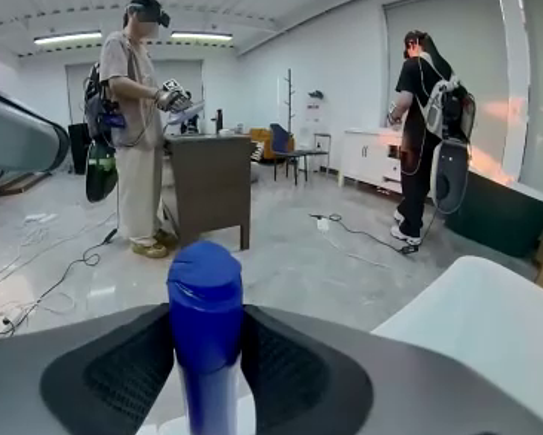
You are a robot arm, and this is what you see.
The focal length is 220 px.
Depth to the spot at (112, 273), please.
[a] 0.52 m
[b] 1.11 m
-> [b] 1.11 m
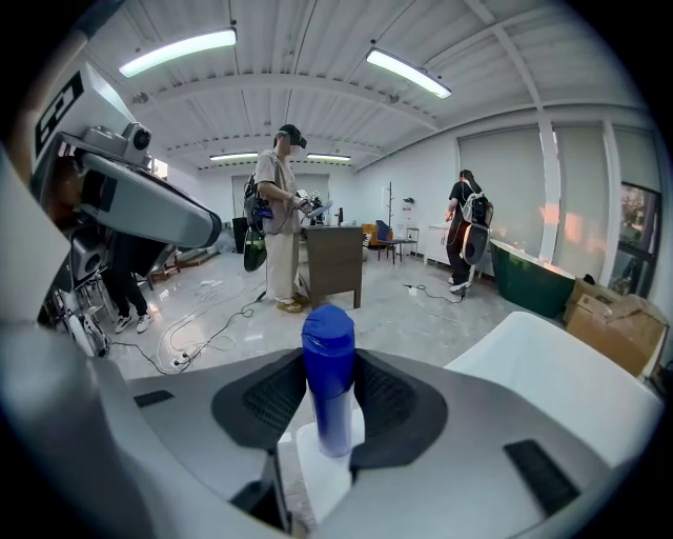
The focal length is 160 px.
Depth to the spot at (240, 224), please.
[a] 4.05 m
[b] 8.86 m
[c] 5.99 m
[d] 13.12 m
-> [a] 4.05 m
